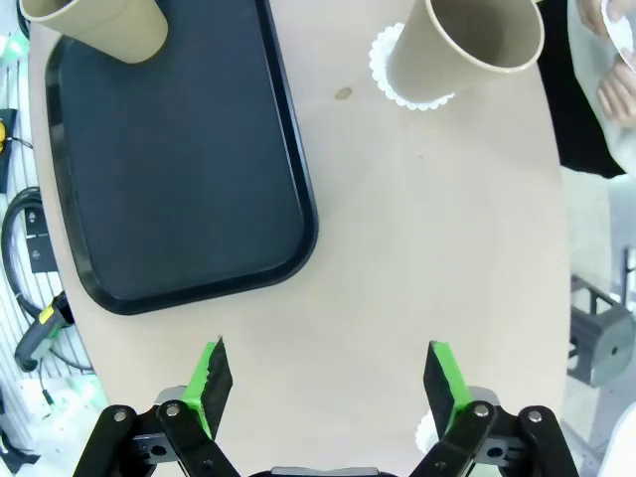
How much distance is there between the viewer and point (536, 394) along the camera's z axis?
40.3 centimetres

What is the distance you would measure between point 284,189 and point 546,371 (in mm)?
407

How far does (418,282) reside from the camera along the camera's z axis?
36.3 centimetres

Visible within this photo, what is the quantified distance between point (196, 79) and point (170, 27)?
73mm

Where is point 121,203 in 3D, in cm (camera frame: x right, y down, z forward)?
(-20.4, -4.8, 32.8)

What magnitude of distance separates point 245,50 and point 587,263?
168.2 cm

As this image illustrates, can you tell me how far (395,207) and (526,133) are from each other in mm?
179

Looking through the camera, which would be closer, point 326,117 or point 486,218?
point 326,117

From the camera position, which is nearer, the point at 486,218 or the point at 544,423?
the point at 544,423

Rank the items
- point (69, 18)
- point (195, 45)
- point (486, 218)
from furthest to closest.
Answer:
point (486, 218), point (195, 45), point (69, 18)

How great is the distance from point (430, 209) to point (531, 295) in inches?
6.72

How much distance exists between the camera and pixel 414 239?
35.5 centimetres

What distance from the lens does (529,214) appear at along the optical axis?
0.357 metres

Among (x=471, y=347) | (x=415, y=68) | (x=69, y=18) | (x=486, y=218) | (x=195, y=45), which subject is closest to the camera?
(x=69, y=18)

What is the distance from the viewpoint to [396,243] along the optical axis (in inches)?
13.94

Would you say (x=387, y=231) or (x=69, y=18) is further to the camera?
(x=387, y=231)

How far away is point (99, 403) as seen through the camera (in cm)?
52.0

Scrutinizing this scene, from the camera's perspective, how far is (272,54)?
1.005 feet

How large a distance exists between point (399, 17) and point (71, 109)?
1.206 feet

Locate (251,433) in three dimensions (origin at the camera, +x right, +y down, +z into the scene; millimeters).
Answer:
(-82, 218, 385)

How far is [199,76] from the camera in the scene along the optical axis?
311 millimetres

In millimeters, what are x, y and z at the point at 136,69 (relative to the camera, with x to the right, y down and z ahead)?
(-190, -187, 304)

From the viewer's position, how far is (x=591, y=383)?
98.3 centimetres
